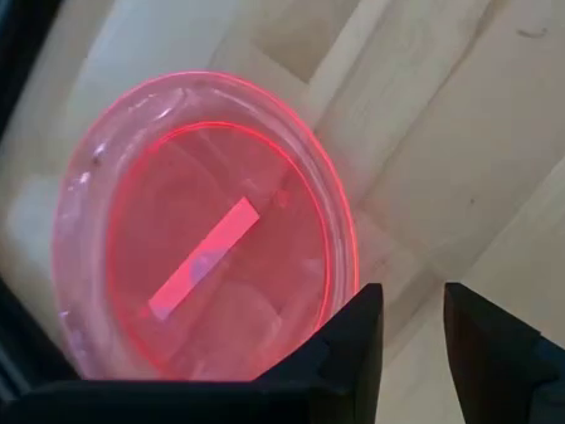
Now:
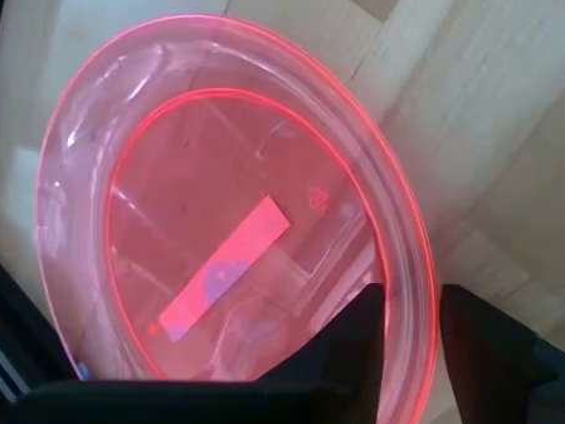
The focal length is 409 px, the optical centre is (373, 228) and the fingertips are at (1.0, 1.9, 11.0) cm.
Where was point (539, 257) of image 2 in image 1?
[403, 231]
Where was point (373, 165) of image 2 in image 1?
[317, 170]
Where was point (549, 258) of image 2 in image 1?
[409, 231]
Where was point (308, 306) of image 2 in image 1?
[270, 281]
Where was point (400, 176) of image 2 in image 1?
[335, 176]
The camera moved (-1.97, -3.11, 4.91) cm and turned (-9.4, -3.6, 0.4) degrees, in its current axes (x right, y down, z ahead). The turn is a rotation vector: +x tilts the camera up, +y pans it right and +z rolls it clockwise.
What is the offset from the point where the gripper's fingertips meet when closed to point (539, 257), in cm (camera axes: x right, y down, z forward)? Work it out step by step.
Same point in image 1: (403, 231)
Lens distortion: small
Without the rotation = (403, 231) rotated by (9.4, 3.6, -0.4) degrees = (429, 163)
Shift in x = 429 - 539 = -110 px
Pixels from centre = 429 - 373 = 56 px
Depth = (focal length · move right - pixels from centre · move ahead) / shift = (409 · (-1.97) - 56 · 4.91) / (-110) = (-805.73 - 274.96) / (-110) = -1080.69 / (-110) = 9.8 cm
Right of the camera = (x - centre x) · depth / focal length = (539 - 373) · 9.8 / 409 = 4.0 cm
Down from the camera = (y - centre y) · depth / focal length = (257 - 228) · 9.8 / 409 = 0.7 cm
From the fingertips = (right, down, depth) - fingertips = (4.0, 0.7, 9.8) - (1.0, 1.9, 11.0) = (3.0, -1.2, -1.2) cm
Would the fingertips close on that exact spot? maybe
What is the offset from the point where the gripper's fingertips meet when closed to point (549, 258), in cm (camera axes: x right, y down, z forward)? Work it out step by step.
Same point in image 1: (409, 231)
Lens distortion: small
Without the rotation = (409, 231) rotated by (9.4, 3.6, -0.4) degrees = (436, 163)
Shift in x = 436 - 549 = -113 px
Pixels from centre = 436 - 373 = 63 px
Depth = (focal length · move right - pixels from centre · move ahead) / shift = (409 · (-1.97) - 63 · 4.91) / (-113) = (-805.73 - 309.33) / (-113) = -1115.06 / (-113) = 9.9 cm
Right of the camera = (x - centre x) · depth / focal length = (549 - 373) · 9.9 / 409 = 4.3 cm
Down from the camera = (y - centre y) · depth / focal length = (258 - 228) · 9.9 / 409 = 0.7 cm
From the fingertips = (right, down, depth) - fingertips = (4.3, 0.7, 9.9) - (1.0, 1.9, 11.0) = (3.3, -1.2, -1.1) cm
Would the fingertips close on that exact spot? maybe
